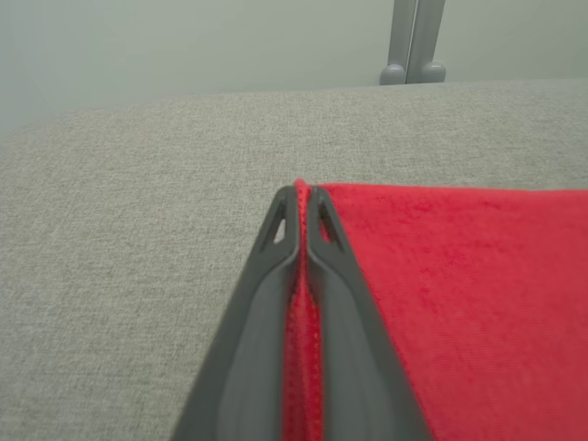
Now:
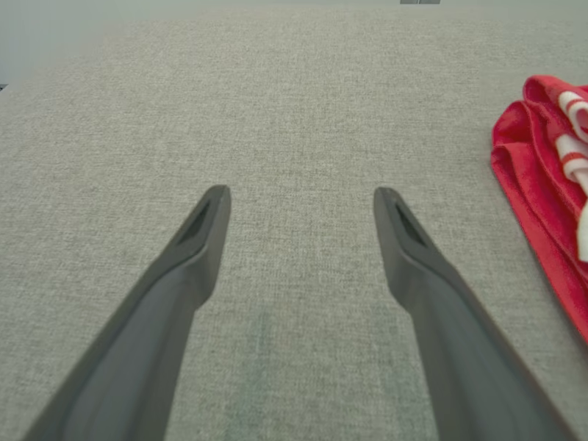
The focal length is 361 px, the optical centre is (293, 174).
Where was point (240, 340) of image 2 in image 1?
out of view
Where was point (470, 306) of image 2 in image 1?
on the gripper
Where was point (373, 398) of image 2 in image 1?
out of view
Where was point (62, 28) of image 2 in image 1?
out of view
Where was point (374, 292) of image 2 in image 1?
out of view
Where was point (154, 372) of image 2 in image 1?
on the gripper
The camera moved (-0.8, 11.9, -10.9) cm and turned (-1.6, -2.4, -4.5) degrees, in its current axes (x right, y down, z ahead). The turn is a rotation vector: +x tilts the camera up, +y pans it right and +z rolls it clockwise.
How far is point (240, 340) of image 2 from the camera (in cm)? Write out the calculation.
Same point in image 1: out of view, so can't triangulate
Estimated depth ≈ 13.6 cm
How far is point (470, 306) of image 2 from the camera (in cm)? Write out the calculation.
Same point in image 1: it moves with the camera, so can't triangulate
Estimated depth ≈ 6.7 cm
